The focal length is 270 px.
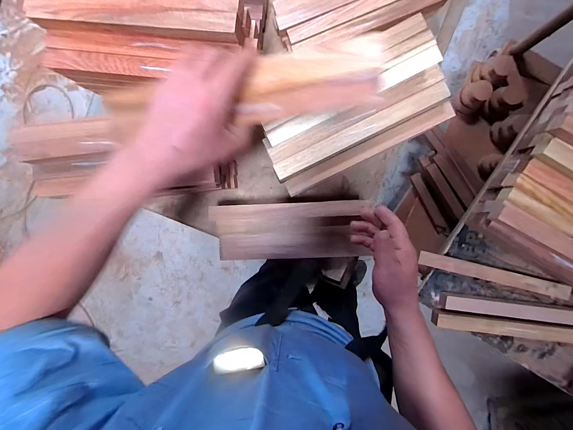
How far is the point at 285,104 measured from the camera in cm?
29.6

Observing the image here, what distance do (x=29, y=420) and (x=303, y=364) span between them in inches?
9.24

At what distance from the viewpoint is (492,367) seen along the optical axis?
3.990 feet

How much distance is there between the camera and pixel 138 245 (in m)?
1.398

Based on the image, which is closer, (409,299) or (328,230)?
(409,299)

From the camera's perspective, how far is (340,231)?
545 mm

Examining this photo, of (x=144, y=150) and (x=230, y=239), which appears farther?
(x=230, y=239)

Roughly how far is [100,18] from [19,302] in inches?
16.23

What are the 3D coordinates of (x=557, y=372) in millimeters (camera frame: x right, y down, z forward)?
(605, 351, 610)

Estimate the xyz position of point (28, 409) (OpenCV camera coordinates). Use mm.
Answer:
(-190, 143, 202)

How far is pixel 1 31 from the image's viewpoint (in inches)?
54.30

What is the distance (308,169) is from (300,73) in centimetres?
25.0

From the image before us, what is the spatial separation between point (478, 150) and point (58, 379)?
53.55 inches

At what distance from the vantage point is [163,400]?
0.246 m

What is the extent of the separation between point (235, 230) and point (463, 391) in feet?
4.950

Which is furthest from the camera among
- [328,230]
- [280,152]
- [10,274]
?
[328,230]

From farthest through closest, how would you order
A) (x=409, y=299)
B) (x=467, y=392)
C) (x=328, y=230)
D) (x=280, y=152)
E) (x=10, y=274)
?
(x=467, y=392) → (x=328, y=230) → (x=280, y=152) → (x=409, y=299) → (x=10, y=274)

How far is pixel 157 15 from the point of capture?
1.328 ft

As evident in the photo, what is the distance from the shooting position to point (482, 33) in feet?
4.121

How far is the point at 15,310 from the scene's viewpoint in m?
0.247

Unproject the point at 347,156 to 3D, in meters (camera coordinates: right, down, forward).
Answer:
(0.114, -0.109, 0.511)

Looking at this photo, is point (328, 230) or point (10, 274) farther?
point (328, 230)

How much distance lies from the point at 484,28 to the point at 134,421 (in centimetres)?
178.1
